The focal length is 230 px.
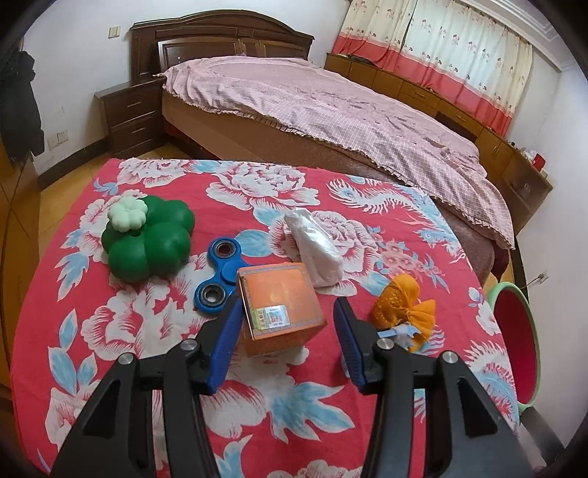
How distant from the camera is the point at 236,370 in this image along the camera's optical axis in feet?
0.438

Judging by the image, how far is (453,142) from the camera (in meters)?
1.051

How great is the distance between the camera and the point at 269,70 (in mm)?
1273

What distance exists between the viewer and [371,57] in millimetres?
2086

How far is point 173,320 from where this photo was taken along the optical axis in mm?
146

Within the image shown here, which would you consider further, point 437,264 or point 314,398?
point 437,264

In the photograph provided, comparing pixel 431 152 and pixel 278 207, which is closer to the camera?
pixel 278 207

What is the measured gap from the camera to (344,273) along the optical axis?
206mm

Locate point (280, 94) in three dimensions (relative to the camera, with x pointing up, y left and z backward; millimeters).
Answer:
(636, 45, -816)

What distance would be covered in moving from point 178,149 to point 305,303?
150.0cm

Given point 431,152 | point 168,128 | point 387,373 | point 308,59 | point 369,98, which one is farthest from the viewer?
point 308,59

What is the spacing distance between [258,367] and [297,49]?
283.1 centimetres

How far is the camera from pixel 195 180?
25.7 cm

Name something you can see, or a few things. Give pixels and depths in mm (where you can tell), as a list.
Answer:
- green clover-shaped toy [147,239]: 157 mm
- crumpled orange wrapper [402,303]: 168 mm
- blue fidget spinner [221,272]: 172 mm
- bin [502,291]
- bed [331,110]: 733 mm
- white crumpled paper [312,246]: 185 mm

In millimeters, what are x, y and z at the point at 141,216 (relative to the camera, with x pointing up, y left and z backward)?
(22, 126, -159)

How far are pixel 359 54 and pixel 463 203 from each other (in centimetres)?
293.4

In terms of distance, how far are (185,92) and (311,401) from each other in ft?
4.454

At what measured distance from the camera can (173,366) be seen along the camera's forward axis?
62 millimetres
